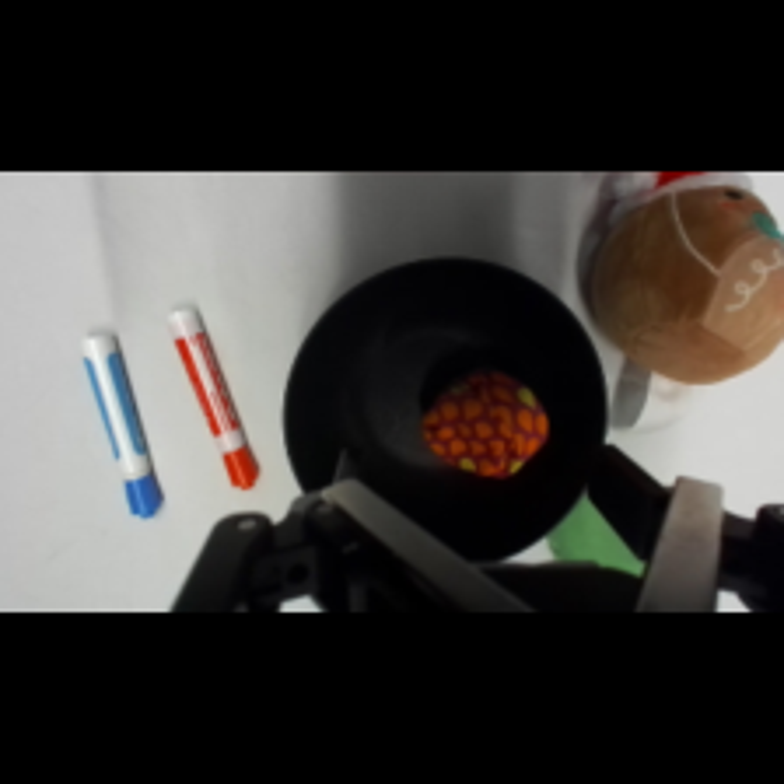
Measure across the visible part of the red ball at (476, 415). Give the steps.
Physical size ≈ 5.6 cm
Edge pixels: (451, 390), (523, 461)
Size in the image = sqrt((523 - 451)^2 + (461 - 390)^2) = 101 px
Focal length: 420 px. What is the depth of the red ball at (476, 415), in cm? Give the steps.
Depth = focal length * physical size / size in the image = 420 * 5.6 / 101 = 23.3 cm
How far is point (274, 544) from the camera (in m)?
0.10
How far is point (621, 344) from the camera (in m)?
0.26
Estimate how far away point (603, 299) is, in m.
0.25
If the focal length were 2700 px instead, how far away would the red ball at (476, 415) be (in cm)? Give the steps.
Depth = focal length * physical size / size in the image = 2700 * 5.6 / 101 = 149.7 cm
